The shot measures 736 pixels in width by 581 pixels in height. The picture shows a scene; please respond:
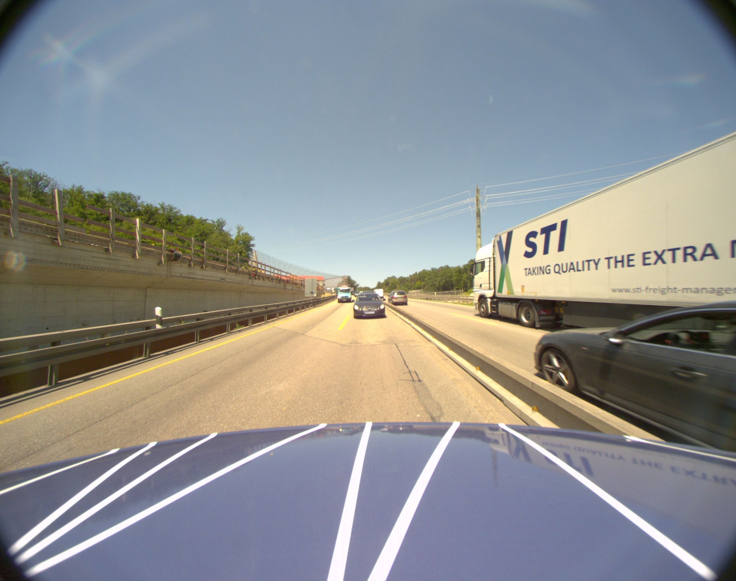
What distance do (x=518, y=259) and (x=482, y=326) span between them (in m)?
3.20

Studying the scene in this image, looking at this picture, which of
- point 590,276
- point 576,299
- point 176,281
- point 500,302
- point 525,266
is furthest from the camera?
point 176,281

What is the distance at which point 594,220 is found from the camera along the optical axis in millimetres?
6651

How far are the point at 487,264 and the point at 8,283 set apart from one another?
57.2 ft

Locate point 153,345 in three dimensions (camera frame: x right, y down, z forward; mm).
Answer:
(-5526, 1331, 6616)

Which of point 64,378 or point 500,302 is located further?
point 500,302

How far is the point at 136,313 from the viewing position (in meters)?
12.0

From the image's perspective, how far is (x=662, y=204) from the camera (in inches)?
202

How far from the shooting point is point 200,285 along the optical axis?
15.7m

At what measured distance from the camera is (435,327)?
11.5m

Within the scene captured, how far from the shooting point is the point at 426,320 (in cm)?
1449

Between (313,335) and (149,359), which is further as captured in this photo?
(313,335)

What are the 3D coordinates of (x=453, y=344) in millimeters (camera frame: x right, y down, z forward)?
(1800, 1091, 5510)

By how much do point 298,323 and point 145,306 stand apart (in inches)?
285

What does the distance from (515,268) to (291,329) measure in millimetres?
9998

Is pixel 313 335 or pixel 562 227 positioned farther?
pixel 313 335

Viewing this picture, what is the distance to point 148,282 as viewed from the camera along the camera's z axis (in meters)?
11.8

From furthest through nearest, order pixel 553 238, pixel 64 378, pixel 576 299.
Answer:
1. pixel 553 238
2. pixel 576 299
3. pixel 64 378

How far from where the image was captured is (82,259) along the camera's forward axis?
8.77 m

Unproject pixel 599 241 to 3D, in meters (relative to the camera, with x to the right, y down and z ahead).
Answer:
(5.82, -1.31, 6.54)

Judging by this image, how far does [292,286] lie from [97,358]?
32.4 meters

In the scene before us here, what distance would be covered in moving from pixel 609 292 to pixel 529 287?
307 centimetres

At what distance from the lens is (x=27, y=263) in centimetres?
734
